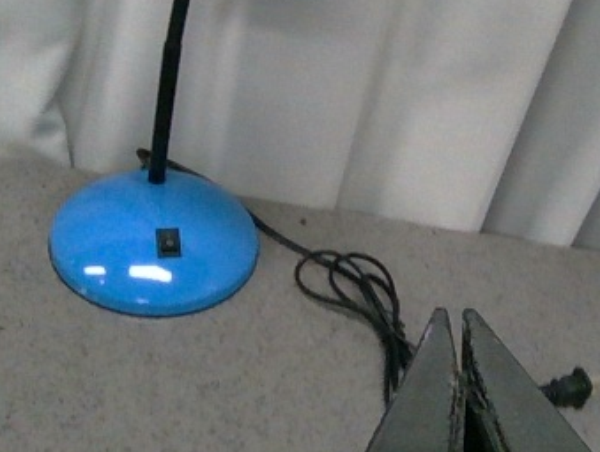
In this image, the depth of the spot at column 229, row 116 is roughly 0.525 metres.
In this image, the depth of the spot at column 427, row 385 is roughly 0.082 metres.
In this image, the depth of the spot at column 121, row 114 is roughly 0.536 metres.
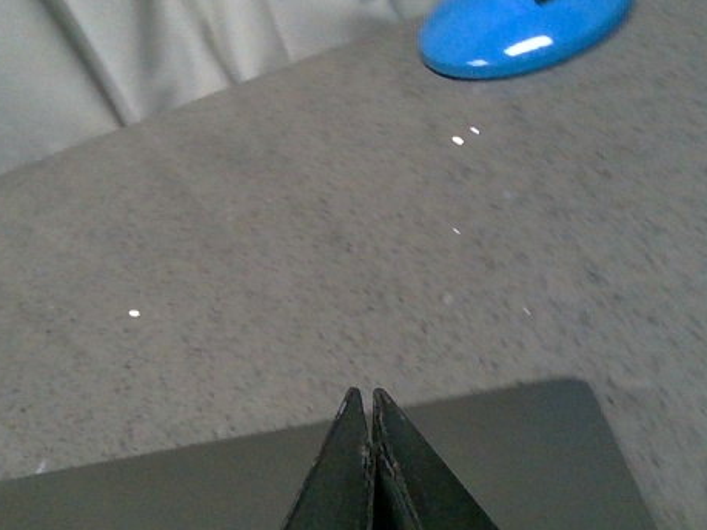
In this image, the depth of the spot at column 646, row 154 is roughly 0.299 metres.
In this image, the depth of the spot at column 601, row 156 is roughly 0.309 metres.
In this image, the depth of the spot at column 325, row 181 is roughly 0.378 metres.
